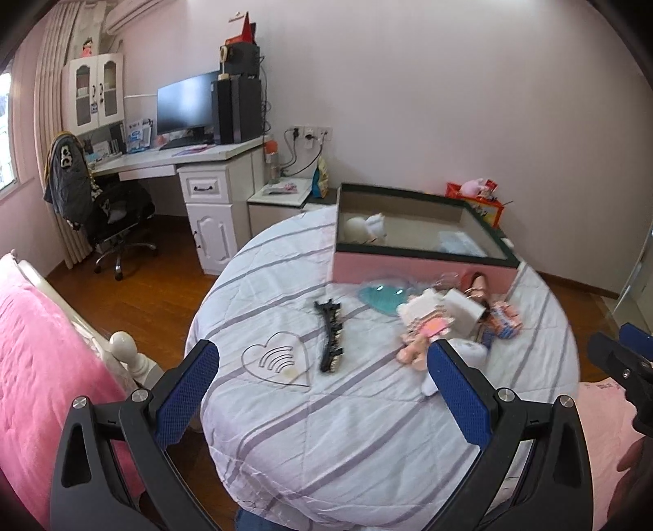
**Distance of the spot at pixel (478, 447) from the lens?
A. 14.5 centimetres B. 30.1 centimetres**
A.

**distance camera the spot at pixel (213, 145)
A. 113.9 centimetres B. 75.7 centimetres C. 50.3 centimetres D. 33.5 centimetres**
A.

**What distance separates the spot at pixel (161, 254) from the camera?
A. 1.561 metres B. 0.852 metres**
A.

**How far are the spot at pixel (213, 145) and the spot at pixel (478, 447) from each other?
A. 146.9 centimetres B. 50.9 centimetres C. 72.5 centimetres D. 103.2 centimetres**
A.

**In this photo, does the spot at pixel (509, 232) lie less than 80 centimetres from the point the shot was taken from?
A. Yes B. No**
B.

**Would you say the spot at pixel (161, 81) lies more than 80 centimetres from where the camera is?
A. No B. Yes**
B.

